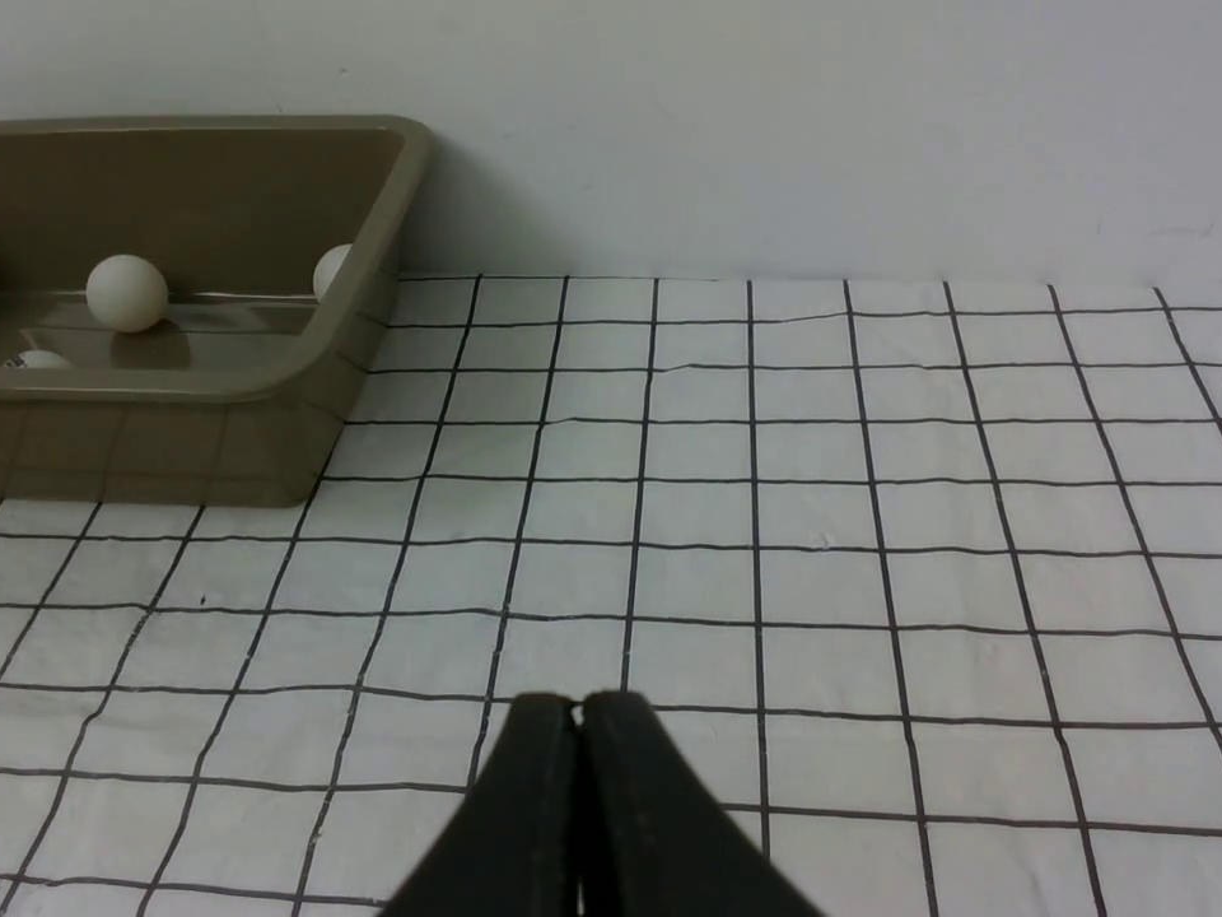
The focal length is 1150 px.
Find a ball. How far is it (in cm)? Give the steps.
Pixel: (127, 294)
Edges: (126, 255), (126, 331)
Apparent span = 331 − 255 = 76 px
True span ≈ 3.9 cm
Depth = focal length × true span ÷ apparent span = 1150 × 3.9 ÷ 76 = 59.0 cm
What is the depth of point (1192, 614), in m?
0.414
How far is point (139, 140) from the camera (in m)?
0.587
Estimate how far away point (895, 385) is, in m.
0.528
